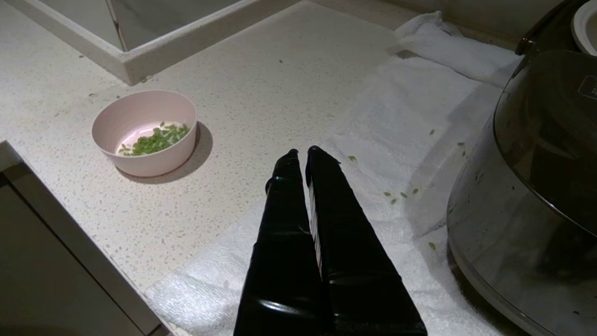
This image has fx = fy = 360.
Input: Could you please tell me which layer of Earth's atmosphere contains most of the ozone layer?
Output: The stratosphere
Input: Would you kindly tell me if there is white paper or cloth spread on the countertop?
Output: Yes, a white paper or cloth sheet is spread on the countertop.
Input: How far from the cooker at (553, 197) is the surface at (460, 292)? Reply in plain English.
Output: About 150 millimetres apart.
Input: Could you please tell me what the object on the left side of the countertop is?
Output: It is a small pale pink bowl with little green pieces inside.
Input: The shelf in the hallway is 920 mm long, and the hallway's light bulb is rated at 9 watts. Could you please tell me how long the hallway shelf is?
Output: 920 mm
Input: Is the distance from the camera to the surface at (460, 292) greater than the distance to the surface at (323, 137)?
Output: no
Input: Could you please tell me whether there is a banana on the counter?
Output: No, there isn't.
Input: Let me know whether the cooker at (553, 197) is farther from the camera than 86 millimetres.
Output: yes
